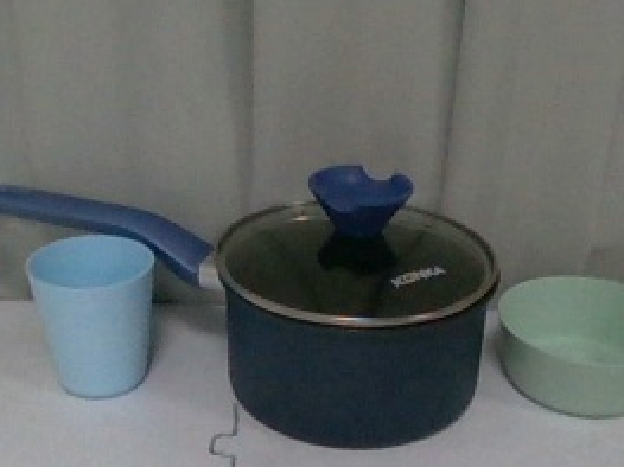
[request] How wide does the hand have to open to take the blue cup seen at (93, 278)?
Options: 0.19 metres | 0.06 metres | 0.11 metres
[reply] 0.06 metres
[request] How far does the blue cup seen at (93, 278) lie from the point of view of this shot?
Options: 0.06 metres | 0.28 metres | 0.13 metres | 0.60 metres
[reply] 0.60 metres
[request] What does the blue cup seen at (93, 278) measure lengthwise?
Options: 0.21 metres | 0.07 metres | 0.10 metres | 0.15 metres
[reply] 0.10 metres
